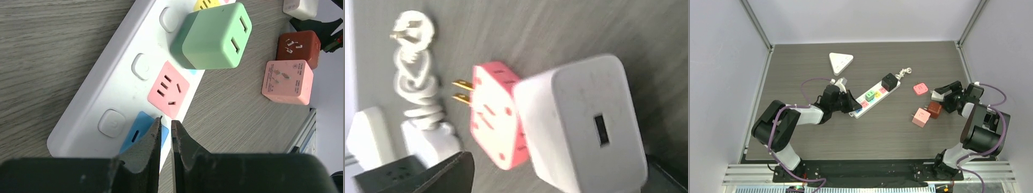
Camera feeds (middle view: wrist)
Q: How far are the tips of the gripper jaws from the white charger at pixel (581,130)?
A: My estimate: 35 mm.
